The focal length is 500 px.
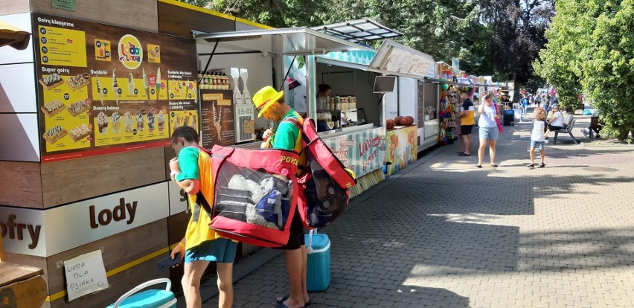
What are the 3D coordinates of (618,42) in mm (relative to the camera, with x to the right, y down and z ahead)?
(8940, -3318, 14930)

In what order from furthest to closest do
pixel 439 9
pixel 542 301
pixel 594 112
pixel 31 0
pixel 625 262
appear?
pixel 439 9
pixel 594 112
pixel 625 262
pixel 542 301
pixel 31 0

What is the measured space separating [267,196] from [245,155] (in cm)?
33

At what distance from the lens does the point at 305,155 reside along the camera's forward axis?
4035 millimetres

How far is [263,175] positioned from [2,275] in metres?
1.62

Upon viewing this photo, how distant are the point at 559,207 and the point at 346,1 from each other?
63.8 ft

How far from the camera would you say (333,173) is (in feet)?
12.6

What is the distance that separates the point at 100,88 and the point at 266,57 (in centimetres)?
339

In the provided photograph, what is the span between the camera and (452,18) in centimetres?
2455

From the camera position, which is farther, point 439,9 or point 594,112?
point 439,9

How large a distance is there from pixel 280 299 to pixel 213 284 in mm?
899

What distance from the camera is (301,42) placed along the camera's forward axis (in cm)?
609

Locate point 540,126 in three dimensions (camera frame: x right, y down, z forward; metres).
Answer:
(5.13, -0.64, 11.56)

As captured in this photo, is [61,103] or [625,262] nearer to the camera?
[61,103]

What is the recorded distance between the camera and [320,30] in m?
8.05

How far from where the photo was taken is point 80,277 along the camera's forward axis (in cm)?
374

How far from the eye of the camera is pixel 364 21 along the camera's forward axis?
7441mm

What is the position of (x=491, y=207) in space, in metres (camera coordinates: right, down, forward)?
(2.82, 0.87, 8.16)

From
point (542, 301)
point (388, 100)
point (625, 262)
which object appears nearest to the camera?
point (542, 301)

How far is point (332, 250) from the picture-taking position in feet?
20.1

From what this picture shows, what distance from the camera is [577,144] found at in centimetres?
1706

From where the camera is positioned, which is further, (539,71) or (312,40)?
(539,71)

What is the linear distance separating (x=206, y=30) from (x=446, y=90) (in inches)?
604
